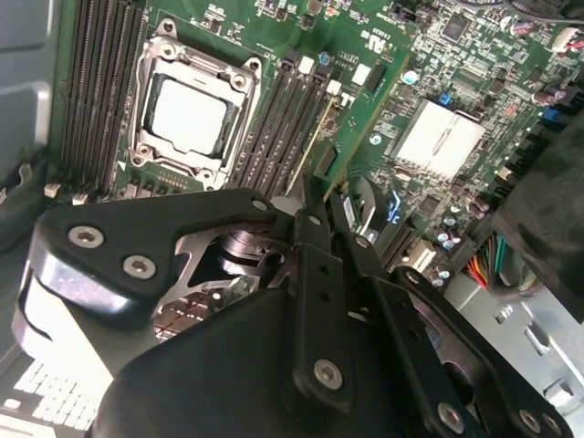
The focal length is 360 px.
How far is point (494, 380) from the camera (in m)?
0.089
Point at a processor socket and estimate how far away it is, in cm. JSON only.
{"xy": [197, 100], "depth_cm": 23.4}
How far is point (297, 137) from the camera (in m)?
0.247
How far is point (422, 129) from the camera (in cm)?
23.2
